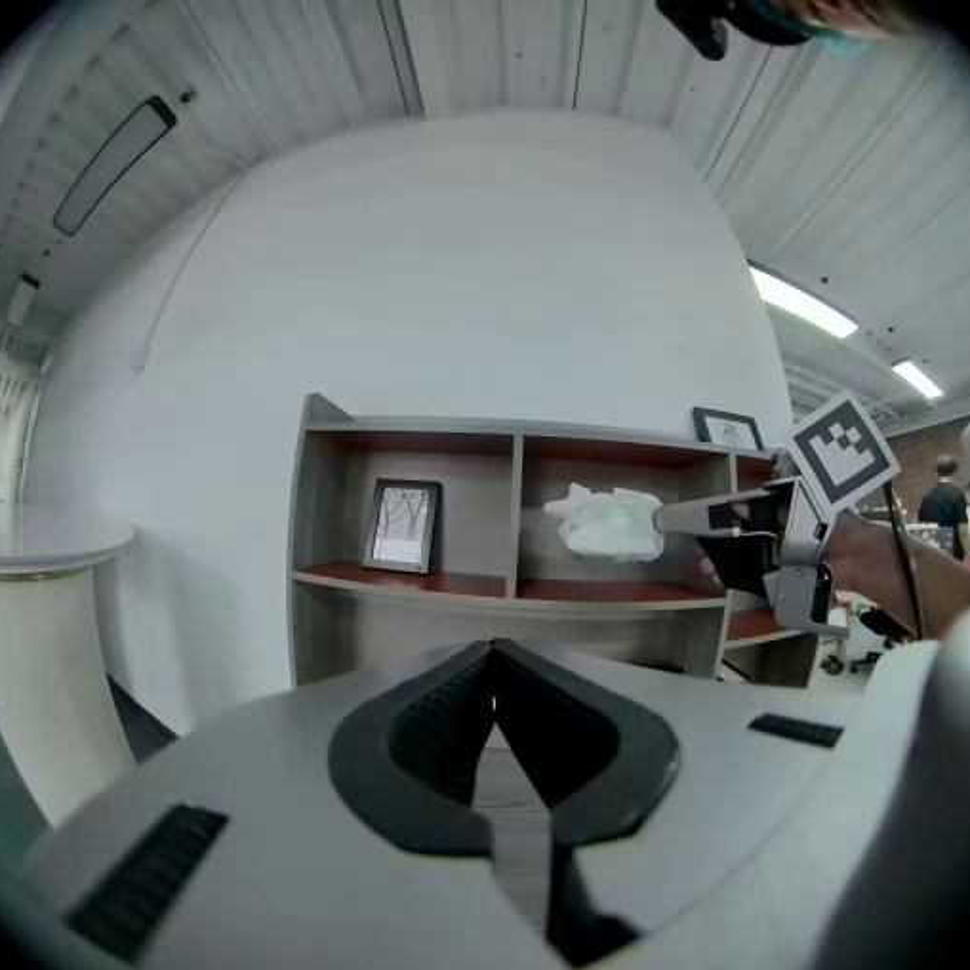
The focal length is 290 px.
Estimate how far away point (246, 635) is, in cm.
47.7
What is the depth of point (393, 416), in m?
0.497
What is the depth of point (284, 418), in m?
0.517
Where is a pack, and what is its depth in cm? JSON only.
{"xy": [605, 519], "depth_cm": 26.2}
